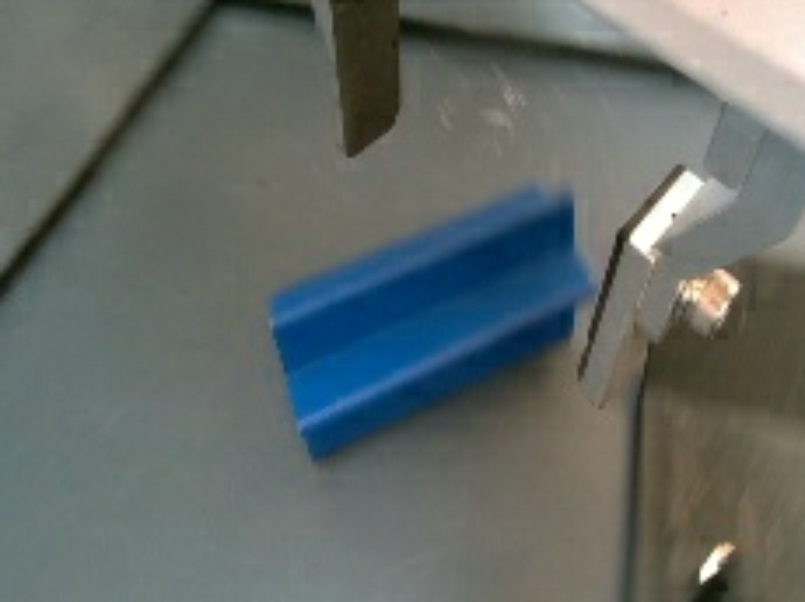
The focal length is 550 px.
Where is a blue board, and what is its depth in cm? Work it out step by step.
Position in the image: (365, 344)
Opposite edges: (287, 380), (571, 244)
Span in pixels = sqrt((571 - 287)^2 + (380 - 244)^2) = 315 px
True span: about 9.8 cm
Depth = focal length * true span / span in pixels = 550 * 9.8 / 315 = 17.1 cm
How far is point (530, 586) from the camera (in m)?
0.16
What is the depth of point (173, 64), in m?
0.29
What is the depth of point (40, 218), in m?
0.23
